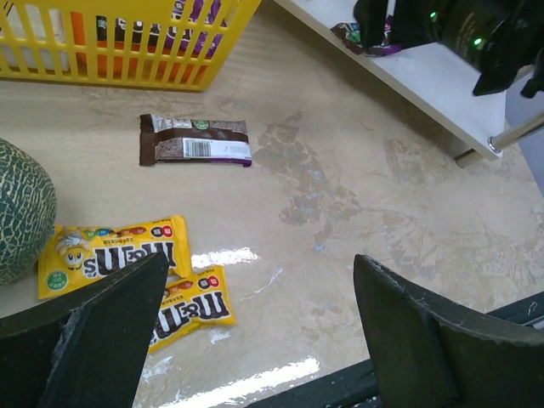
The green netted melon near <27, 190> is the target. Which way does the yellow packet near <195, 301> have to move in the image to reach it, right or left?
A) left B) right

A)

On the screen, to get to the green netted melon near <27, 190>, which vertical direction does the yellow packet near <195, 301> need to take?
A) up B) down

A)

